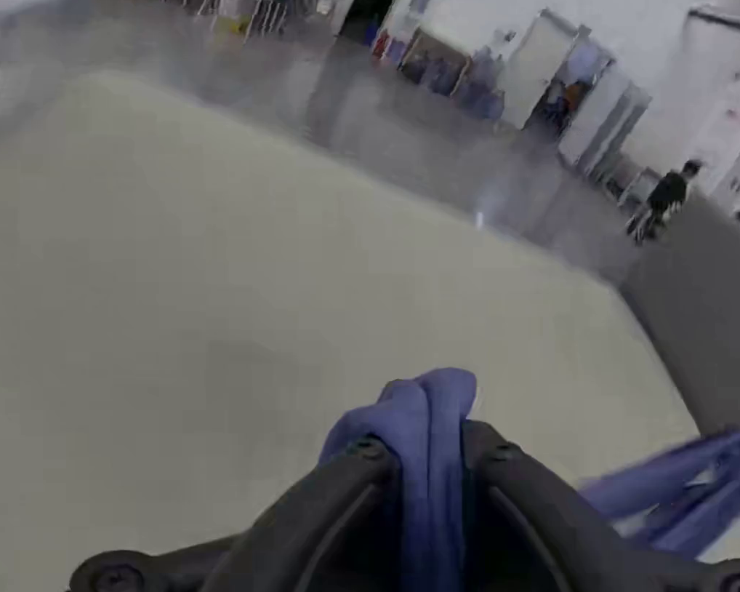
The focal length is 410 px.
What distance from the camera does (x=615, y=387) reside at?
91.1cm

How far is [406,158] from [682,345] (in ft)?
7.875

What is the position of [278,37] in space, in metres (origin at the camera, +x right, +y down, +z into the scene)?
(-1.243, -3.122, 4.387)

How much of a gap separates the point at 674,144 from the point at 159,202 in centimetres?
916.7

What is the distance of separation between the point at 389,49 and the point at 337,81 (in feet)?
8.755

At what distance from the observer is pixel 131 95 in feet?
3.169

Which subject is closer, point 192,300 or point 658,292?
point 192,300

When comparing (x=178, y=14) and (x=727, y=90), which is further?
(x=727, y=90)

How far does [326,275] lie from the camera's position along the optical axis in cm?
79.7

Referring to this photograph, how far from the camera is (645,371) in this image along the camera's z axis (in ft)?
3.396

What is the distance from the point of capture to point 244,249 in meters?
0.751

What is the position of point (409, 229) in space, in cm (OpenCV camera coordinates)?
(10.3, -17.5, 107.5)

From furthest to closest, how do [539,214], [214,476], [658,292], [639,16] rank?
[639,16]
[539,214]
[658,292]
[214,476]

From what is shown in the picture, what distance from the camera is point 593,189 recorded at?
589.0 cm

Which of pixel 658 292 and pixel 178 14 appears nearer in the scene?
pixel 658 292

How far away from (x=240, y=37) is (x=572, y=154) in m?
5.535

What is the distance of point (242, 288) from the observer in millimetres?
681

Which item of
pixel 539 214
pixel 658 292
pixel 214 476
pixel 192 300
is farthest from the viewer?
pixel 539 214

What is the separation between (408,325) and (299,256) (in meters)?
0.250

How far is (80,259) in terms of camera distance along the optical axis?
0.565m

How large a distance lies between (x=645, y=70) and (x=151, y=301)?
8.444 m

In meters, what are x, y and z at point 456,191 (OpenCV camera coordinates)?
(0.626, -0.766, 2.917)

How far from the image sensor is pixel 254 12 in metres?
3.739
